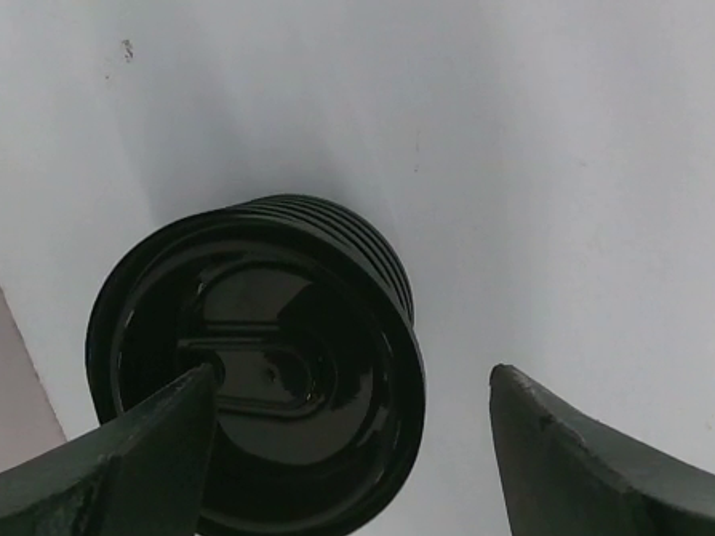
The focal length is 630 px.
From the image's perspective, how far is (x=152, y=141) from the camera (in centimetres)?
24.6

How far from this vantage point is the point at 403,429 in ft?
0.535

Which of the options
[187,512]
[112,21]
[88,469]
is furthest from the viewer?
[112,21]

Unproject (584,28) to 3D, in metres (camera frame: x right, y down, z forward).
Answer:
(0.073, -0.077, 0.204)

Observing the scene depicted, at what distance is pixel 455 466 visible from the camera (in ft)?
0.811

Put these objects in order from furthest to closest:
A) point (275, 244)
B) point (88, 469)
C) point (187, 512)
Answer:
1. point (275, 244)
2. point (187, 512)
3. point (88, 469)

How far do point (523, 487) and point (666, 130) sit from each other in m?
0.141

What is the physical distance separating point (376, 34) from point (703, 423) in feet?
0.593

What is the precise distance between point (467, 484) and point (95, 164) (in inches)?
7.80

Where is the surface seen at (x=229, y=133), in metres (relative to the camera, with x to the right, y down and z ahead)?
(-0.048, -0.050, 0.238)

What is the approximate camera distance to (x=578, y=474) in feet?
0.290

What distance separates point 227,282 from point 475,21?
0.120 meters

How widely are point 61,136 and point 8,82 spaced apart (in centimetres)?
3.0

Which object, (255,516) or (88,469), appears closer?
(88,469)

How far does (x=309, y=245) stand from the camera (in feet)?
0.517

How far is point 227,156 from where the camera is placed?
240 millimetres

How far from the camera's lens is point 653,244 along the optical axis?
21.3cm

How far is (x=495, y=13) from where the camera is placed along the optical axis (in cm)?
20.9

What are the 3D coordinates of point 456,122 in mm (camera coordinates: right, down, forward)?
(34, -50, 219)

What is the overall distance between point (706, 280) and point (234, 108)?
0.178 m

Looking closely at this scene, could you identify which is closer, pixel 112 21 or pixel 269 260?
pixel 269 260

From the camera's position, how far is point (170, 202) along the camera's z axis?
250 mm

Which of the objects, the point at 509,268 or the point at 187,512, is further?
the point at 509,268
